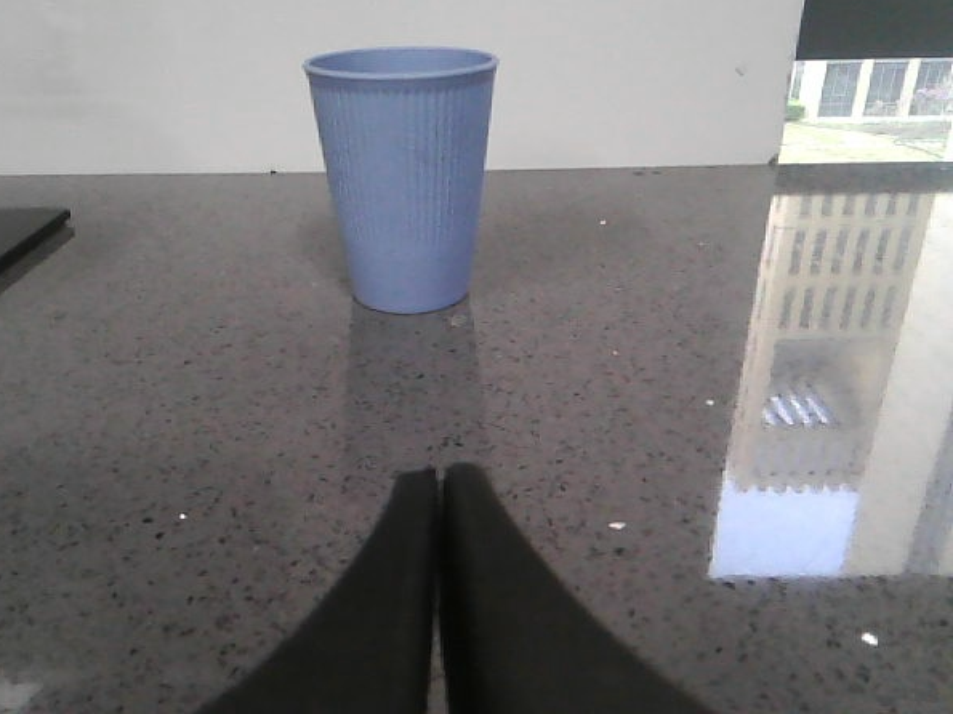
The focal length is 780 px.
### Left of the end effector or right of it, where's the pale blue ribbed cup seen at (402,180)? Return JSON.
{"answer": "left"}

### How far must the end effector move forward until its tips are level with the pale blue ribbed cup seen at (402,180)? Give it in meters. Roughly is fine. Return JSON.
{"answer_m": 0.21}

